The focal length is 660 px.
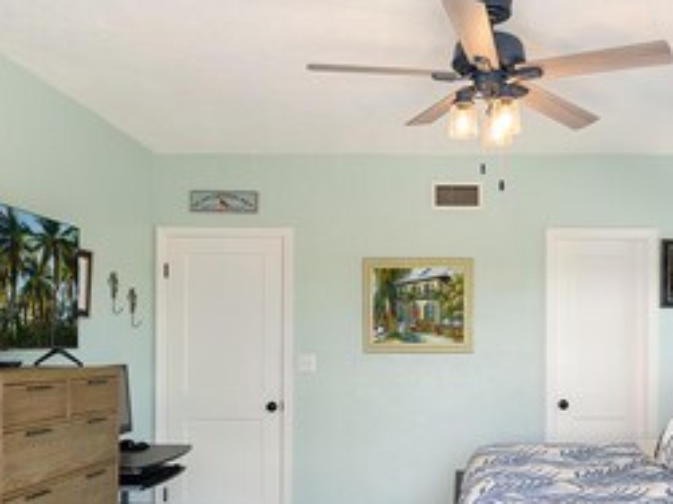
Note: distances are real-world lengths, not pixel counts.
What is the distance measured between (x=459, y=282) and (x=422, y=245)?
0.34m

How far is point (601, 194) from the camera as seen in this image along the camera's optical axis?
4094mm

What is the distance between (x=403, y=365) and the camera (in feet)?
13.8

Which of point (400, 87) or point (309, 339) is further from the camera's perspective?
point (309, 339)

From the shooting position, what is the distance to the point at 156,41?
3.05 m

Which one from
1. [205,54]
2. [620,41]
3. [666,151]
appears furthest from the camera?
[666,151]

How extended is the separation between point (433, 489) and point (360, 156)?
219 cm

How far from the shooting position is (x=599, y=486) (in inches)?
88.4

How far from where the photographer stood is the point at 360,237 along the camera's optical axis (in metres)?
4.36

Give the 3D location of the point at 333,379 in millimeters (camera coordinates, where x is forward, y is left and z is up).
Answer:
(4289, -21, -843)

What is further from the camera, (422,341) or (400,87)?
(422,341)

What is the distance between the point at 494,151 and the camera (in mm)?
4231

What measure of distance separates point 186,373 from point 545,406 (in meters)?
2.34

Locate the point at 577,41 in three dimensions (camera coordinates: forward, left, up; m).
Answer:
(2.63, -0.98, 0.82)

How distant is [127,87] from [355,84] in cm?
111

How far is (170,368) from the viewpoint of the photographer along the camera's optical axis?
14.9ft

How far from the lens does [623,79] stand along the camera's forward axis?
2984mm

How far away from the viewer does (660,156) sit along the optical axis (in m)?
4.06

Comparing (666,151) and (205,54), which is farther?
(666,151)

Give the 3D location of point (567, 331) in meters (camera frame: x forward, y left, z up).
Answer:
(4.05, -1.51, -0.51)

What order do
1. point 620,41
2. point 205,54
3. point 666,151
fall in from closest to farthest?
point 620,41 → point 205,54 → point 666,151

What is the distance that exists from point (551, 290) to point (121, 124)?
2.68m

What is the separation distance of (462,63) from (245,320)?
2.57m
